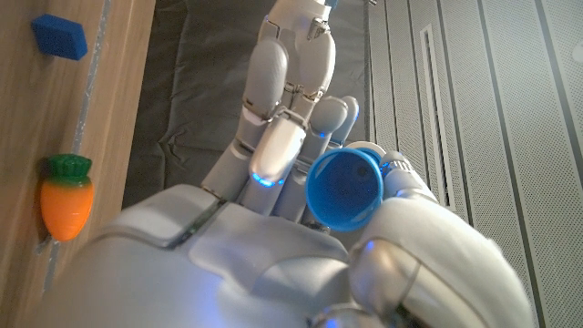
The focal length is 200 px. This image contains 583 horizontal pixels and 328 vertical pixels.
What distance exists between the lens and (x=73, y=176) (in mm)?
210

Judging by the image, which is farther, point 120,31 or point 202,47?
point 202,47

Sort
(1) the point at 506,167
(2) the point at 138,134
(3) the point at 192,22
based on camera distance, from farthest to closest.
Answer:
(1) the point at 506,167
(3) the point at 192,22
(2) the point at 138,134

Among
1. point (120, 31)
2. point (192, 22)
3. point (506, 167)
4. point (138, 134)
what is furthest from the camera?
point (506, 167)

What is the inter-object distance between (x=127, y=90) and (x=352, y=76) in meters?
0.79

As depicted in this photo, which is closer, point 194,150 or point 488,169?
point 194,150

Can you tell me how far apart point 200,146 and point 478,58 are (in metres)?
1.14

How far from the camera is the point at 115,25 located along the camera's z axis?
0.33 m

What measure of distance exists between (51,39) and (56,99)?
61mm

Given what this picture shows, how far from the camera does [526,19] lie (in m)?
0.75

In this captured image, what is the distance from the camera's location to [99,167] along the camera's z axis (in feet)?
1.09

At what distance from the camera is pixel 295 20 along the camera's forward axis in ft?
0.84

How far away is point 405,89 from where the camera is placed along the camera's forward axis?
105.0cm

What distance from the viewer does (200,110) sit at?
566 millimetres

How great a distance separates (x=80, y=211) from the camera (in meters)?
0.21

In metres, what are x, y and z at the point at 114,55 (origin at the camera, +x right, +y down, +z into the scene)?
(-0.294, -0.178, 0.342)

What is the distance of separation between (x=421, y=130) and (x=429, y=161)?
0.15 meters

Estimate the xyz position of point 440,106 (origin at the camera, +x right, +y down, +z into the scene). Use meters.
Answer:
(0.714, -0.271, 0.944)

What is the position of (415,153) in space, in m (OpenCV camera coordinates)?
(0.647, -0.072, 1.020)

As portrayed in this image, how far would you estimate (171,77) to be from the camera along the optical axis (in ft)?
1.77

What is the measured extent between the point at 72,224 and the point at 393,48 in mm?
1360

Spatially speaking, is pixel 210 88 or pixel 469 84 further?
pixel 469 84

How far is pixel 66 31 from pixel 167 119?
354 millimetres
